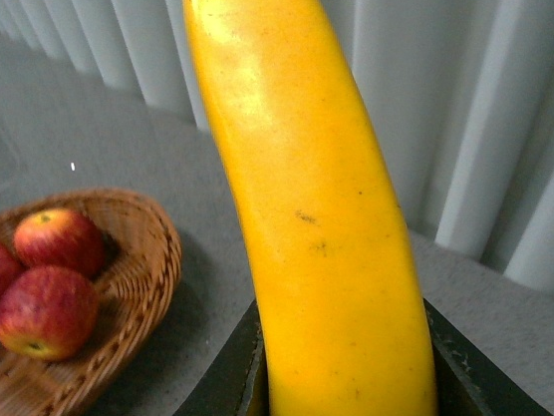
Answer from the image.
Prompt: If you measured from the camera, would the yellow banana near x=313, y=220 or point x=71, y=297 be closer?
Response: Between the yellow banana near x=313, y=220 and point x=71, y=297, the one closer to the camera is the yellow banana near x=313, y=220.

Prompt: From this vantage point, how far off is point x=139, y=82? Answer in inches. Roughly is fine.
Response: Along the camera's viewing axis, point x=139, y=82 is 27 in out.

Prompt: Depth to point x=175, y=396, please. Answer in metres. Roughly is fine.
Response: Point x=175, y=396 has a depth from the camera of 0.31 m.

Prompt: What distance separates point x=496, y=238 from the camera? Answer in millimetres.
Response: The z-distance from the camera to point x=496, y=238 is 393 mm.

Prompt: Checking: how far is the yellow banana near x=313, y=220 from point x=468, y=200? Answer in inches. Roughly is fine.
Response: Straight-line distance, the yellow banana near x=313, y=220 to point x=468, y=200: 13 in.

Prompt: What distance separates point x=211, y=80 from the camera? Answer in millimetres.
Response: The distance between the lens and point x=211, y=80 is 82 mm.

